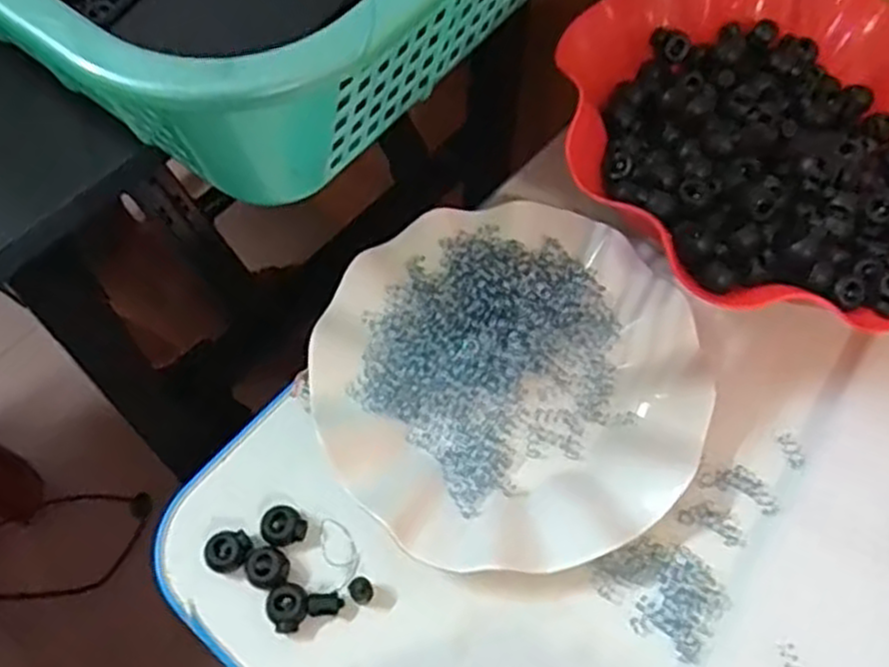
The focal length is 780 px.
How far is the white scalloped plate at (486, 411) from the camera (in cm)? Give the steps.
Endpoints: (308, 387), (714, 387)
Physical size ~ 19.2 cm
Size in pixels = 714 - 308 = 406 px
Depth = focal length * physical size / size in pixels = 780 * 19.2 / 406 = 36.9 cm
